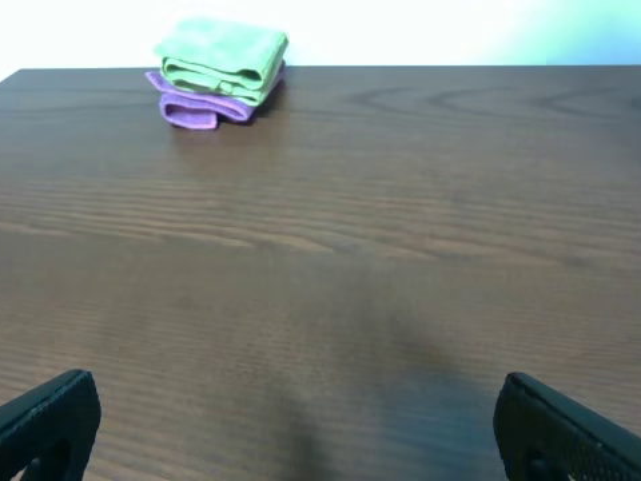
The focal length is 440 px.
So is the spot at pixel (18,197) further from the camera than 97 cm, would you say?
no

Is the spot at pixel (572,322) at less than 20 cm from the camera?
no

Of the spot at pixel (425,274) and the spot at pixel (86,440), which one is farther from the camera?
the spot at pixel (425,274)

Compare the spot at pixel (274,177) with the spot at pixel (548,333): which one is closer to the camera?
the spot at pixel (548,333)

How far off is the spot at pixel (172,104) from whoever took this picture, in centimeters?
about 45.4 cm

